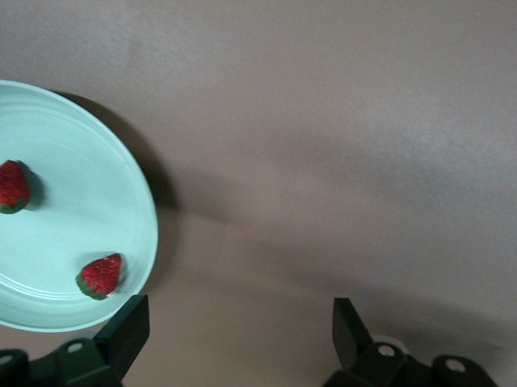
1. Gripper needs to line up with the red strawberry located at <14, 195>. Right or left?
left
2. Is the pale green plate located at <90, 210> located at a straight-line distance of at most 9 inches from the gripper's fingertips?
yes
3. Which vertical direction, in this photo, should the gripper move to put distance between itself and the red strawberry located at <14, 195>?
down
